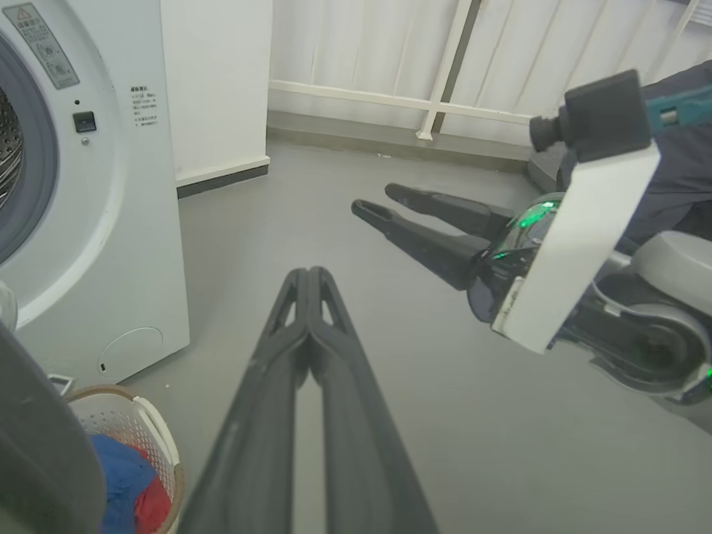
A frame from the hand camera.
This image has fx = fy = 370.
[INFO] the surface at <126, 344> distance from viewpoint: 0.58 meters
[INFO] the surface at <442, 82> distance from viewpoint: 1.61 meters
[INFO] the surface at <432, 82> distance from viewpoint: 1.65 meters
[INFO] the surface at <269, 245> distance from viewpoint: 1.03 meters
[INFO] the surface at <227, 104> distance from viewpoint: 1.13 meters
[INFO] the surface at <349, 145> distance from viewpoint: 1.71 meters
[INFO] the surface at <325, 31> distance from viewpoint: 1.57 meters
